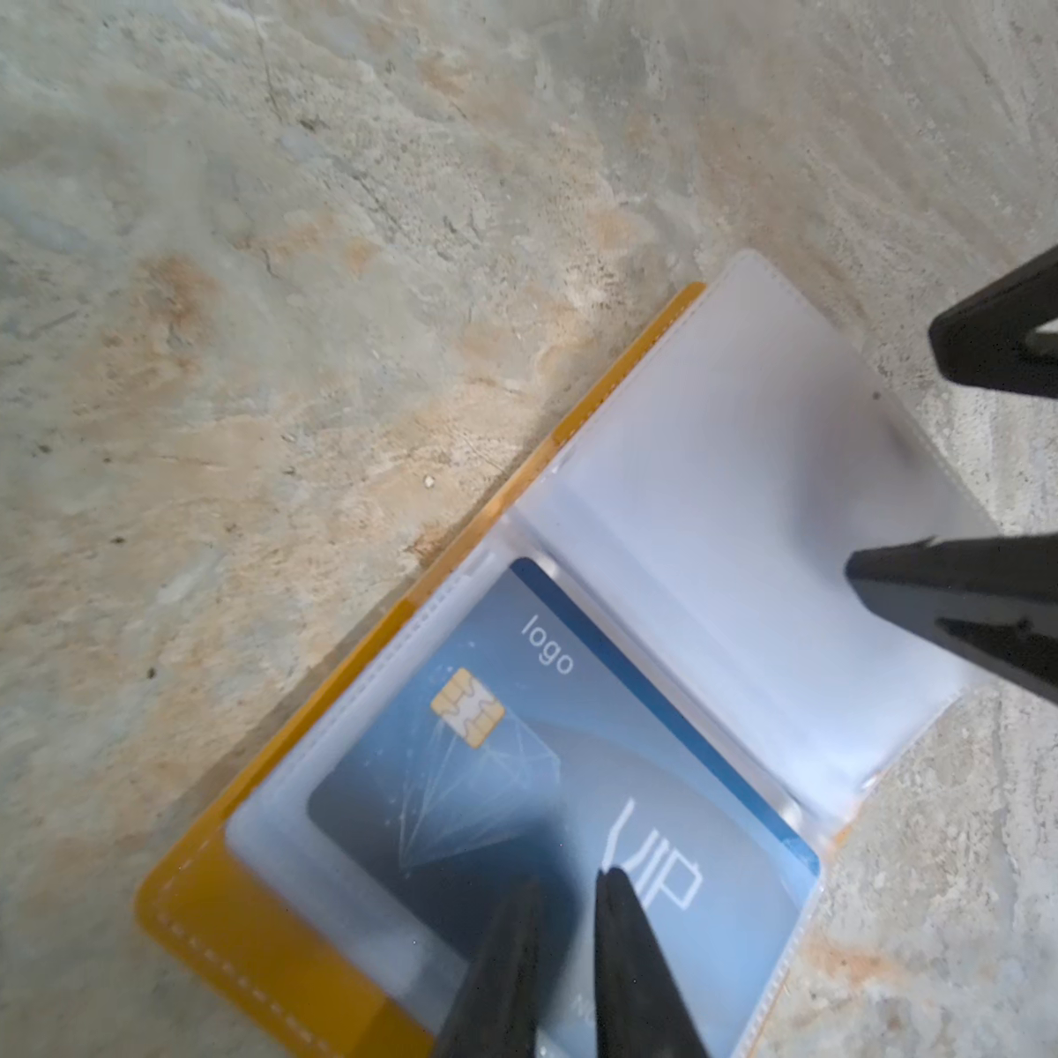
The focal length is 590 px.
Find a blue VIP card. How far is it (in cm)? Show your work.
Position in the image: (527, 765)
Endpoints: (409, 680), (761, 998)
Size in the image = √((761 - 409)² + (998 - 680)²) = 474 px
Actual size ≈ 8.6 cm
Distance from the camera = focal length · actual size / size in the image = 590 · 8.6 / 474 = 10.7 cm
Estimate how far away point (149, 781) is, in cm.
9.4
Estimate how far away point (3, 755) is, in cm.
8.8
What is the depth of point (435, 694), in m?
0.10
